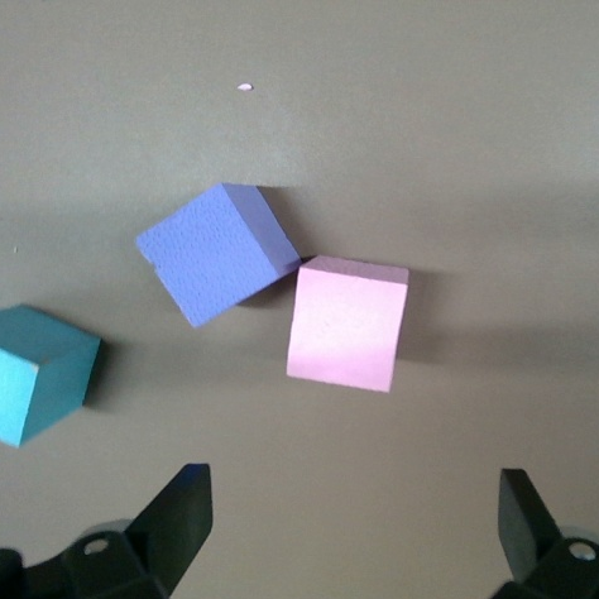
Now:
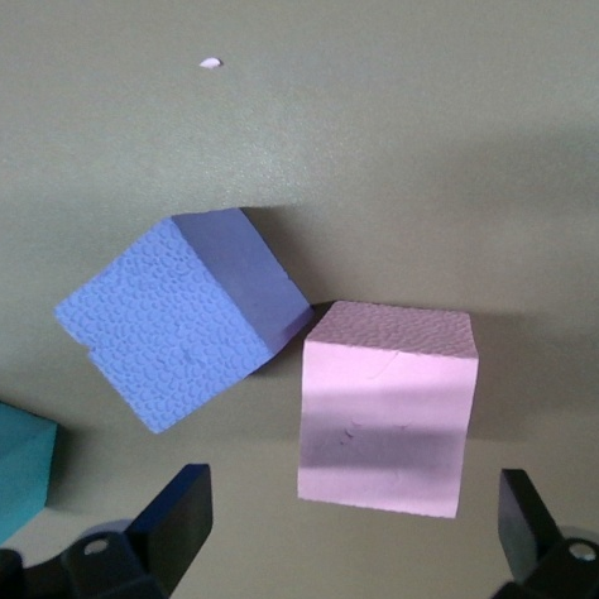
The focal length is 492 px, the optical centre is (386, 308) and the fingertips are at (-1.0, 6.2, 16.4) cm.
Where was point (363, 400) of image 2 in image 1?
[334, 308]
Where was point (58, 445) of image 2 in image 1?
[99, 356]
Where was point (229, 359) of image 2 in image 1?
[250, 277]
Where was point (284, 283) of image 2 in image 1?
[284, 239]
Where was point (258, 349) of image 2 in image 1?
[270, 271]
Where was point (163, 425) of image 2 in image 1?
[200, 321]
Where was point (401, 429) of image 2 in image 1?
[356, 328]
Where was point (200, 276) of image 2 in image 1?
[237, 221]
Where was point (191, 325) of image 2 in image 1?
[227, 253]
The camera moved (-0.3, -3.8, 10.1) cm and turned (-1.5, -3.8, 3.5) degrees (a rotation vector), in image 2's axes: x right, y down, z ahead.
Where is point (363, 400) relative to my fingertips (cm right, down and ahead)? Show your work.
In image 1: (334, 308)
Lens distortion: small
With the camera's turn undone = (334, 308) rotated by (1.5, 3.8, -3.5) degrees = (366, 297)
Parallax in y = 297 - 400 = -103 px
Pixels from centre = 297 - 308 = -11 px
Depth = (focal length · move down - pixels from centre · move ahead) / parallax = (492 · (-3.8) - (-11) · 10.1) / (-103) = (-1869.6 - (-111.1)) / (-103) = -1758.5 / (-103) = 17.1 cm
Right of the camera = (x - centre x) · depth / focal length = (363 - 386) · 17.1 / 492 = -0.8 cm
Down from the camera = (y - centre y) · depth / focal length = (400 - 308) · 17.1 / 492 = 3.2 cm
Offset = (right, down, depth) - fingertips = (-0.8, 3.2, 17.1) - (-1.0, 6.2, 16.4) = (0.2, -3.0, 0.7) cm
Between the fingers? no
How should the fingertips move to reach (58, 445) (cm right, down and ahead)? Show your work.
In image 1: (99, 356)
Lens distortion: small
With the camera's turn undone = (99, 356) rotated by (1.5, 3.8, -3.5) degrees = (145, 357)
Parallax in y = 357 - 445 = -88 px
Pixels from centre = 357 - 308 = 49 px
Depth = (focal length · move down - pixels from centre · move ahead) / parallax = (492 · (-3.8) - 49 · 10.1) / (-88) = (-1869.6 - 494.9) / (-88) = -2364.5 / (-88) = 26.9 cm
Right of the camera ≈ -18.2 cm
Down from the camera ≈ 7.6 cm
Offset = (right, down, depth) - fingertips = (-18.2, 7.6, 26.9) - (-1.0, 6.2, 16.4) = (-17.2, 1.4, 10.5) cm
Between the fingers? no
